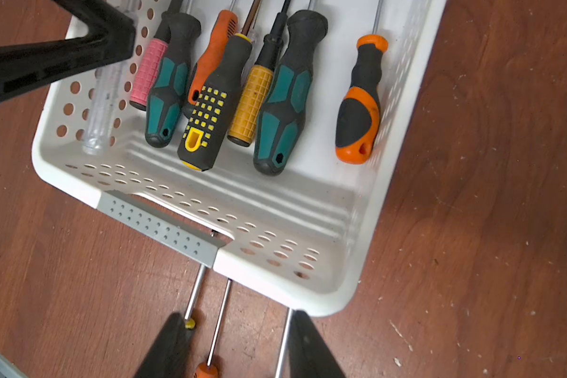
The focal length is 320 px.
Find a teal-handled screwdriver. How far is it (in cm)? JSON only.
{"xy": [282, 116], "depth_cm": 20.9}
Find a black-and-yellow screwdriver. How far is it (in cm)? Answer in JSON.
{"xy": [219, 100], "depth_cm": 21.8}
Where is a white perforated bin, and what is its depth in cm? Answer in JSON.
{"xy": [298, 219], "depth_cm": 23.1}
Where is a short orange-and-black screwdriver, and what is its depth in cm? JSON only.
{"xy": [357, 112], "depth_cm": 20.0}
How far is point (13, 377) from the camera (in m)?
0.303
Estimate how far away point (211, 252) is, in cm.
16.3
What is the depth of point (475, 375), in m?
0.189
